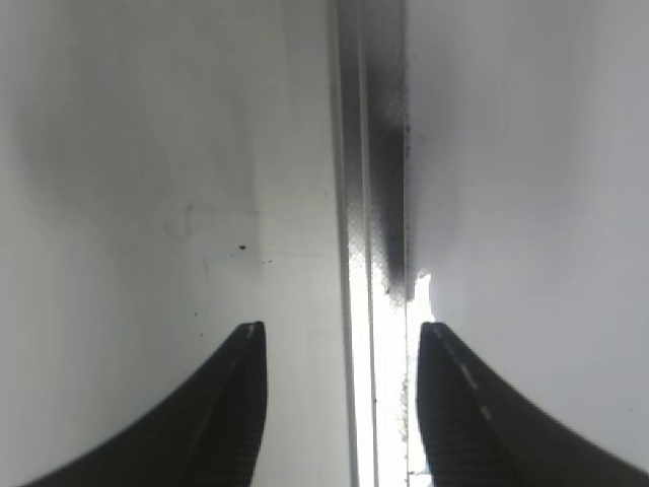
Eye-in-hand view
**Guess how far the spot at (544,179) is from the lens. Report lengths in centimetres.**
Roughly 12.8 cm.

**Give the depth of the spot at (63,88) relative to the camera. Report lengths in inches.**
Roughly 4.9 in.

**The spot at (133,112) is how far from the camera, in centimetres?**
Roughly 12.6 cm.

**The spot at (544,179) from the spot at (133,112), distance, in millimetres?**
Roughly 105 mm.

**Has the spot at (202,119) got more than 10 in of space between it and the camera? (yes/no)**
No.

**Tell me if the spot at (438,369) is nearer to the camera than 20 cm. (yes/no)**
Yes.

